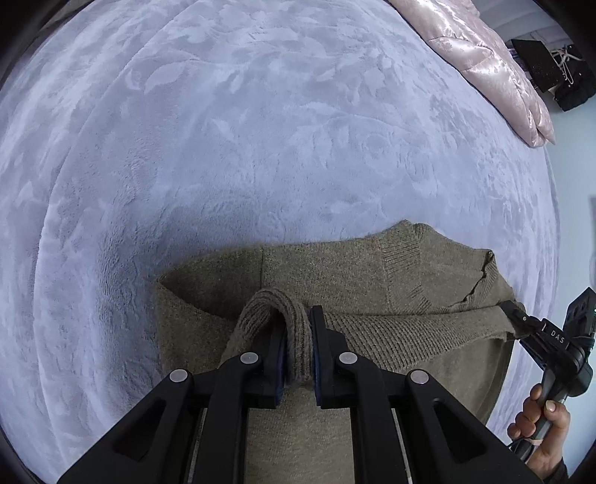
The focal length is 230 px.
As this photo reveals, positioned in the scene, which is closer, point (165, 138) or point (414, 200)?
point (165, 138)

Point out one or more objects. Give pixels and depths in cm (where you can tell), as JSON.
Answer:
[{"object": "plush lavender bedspread", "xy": [242, 130], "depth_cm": 12.1}, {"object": "pink satin quilt", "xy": [484, 63]}, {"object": "olive-brown knitted sweater", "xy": [372, 282], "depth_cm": 14.1}]

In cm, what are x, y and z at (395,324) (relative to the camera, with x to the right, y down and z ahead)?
(6.2, 4.6, 13.7)

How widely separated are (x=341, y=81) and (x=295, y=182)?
0.330 feet

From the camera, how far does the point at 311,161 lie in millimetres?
135

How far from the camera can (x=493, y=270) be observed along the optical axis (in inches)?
7.44

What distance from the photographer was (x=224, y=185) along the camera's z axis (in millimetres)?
119

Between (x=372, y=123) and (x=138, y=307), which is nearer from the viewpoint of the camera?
(x=138, y=307)

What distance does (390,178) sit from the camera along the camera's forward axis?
152 mm

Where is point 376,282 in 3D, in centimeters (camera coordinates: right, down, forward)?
(4.9, 1.8, 14.2)

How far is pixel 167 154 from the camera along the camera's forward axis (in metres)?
0.107

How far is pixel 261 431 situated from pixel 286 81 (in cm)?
23.9

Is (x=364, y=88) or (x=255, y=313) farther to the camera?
(x=364, y=88)

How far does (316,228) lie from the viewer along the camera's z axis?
0.447 ft

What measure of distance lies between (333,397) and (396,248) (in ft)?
0.365

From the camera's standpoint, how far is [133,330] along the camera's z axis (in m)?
0.103

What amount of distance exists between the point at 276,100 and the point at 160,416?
0.568 feet

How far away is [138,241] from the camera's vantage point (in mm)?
104
